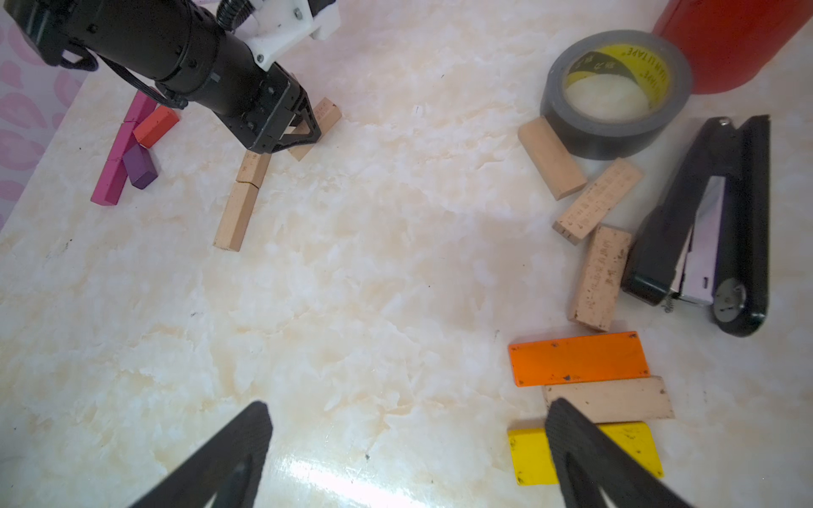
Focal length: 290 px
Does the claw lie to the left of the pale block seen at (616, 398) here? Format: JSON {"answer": true}
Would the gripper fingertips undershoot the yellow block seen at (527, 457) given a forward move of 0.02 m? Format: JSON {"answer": true}
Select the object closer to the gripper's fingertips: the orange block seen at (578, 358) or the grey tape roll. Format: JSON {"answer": "orange block"}
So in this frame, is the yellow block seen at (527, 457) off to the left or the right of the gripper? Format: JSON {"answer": "right"}
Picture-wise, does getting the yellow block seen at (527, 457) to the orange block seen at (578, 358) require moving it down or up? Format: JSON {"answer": "up"}
